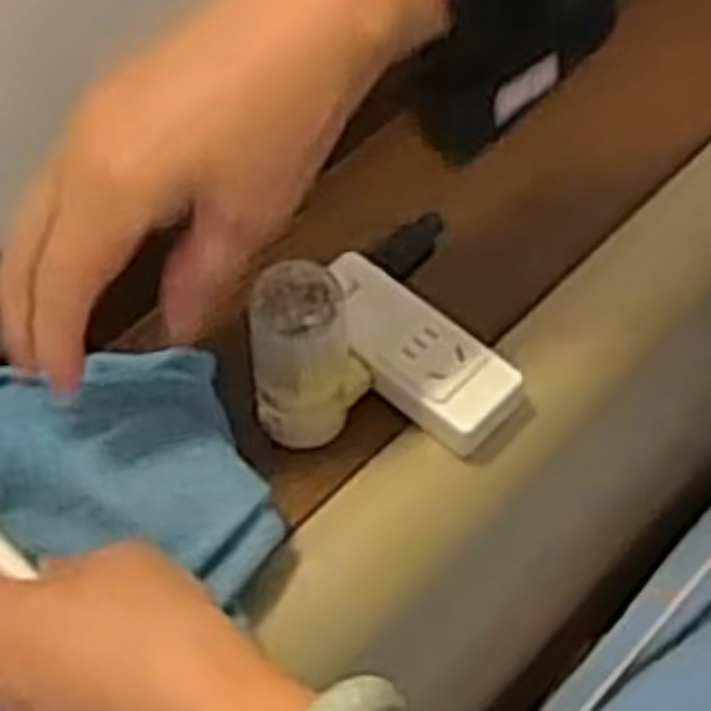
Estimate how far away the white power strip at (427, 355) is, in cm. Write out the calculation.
Endpoints: (329, 264), (519, 407)
Actual size ≈ 9.2 cm
Size in pixels = sqrt((519 - 329)^2 + (407 - 264)^2) = 238 px
Focal length ≈ 1310 px
Distance = focal length * actual size / size in pixels = 1310 * 9.2 / 238 = 50.6 cm
